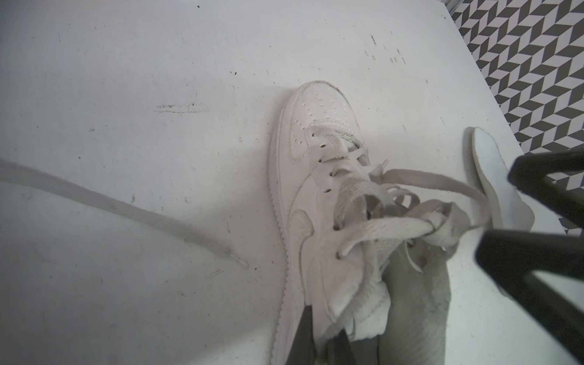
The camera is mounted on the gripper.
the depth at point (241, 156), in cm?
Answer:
19.5
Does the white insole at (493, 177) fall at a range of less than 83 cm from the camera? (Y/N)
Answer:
Y.
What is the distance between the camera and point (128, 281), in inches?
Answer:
5.5
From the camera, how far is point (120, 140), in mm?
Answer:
162
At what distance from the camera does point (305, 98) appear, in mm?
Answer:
192
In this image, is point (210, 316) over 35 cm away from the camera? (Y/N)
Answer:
N.
